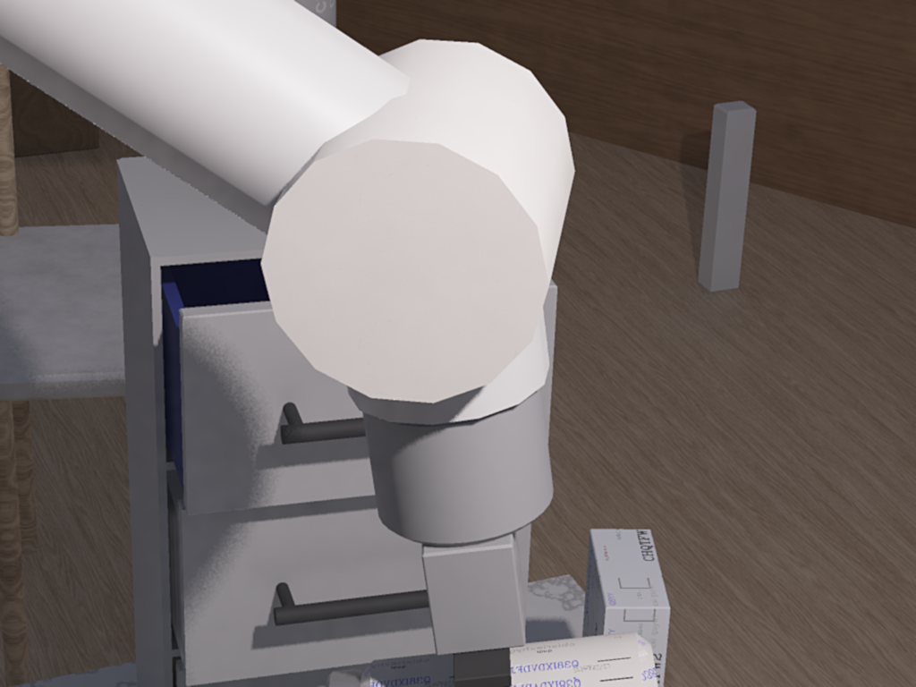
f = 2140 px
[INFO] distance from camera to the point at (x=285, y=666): 1.32 m
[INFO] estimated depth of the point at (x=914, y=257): 3.83 m
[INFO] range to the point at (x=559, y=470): 3.09 m
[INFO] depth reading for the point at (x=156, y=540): 1.33 m
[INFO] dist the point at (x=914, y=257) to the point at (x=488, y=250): 3.17 m
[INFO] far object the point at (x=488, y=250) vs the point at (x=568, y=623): the point at (x=568, y=623)
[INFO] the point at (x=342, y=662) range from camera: 1.33 m
